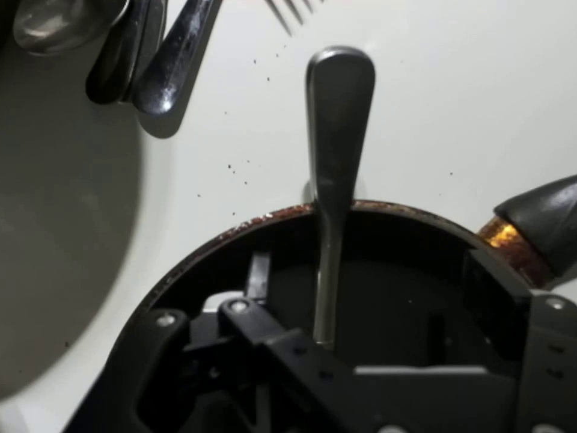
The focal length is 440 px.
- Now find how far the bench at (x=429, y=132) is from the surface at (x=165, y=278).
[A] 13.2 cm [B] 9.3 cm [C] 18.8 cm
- A
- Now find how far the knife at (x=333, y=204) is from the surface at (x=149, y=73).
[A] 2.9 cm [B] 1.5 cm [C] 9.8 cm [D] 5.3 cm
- C
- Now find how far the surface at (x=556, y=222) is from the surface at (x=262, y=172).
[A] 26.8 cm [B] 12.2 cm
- B
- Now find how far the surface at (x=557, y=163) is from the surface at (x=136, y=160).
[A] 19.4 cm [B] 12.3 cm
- A
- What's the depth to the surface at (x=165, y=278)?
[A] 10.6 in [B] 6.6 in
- B
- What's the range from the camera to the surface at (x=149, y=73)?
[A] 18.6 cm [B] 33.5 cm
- A
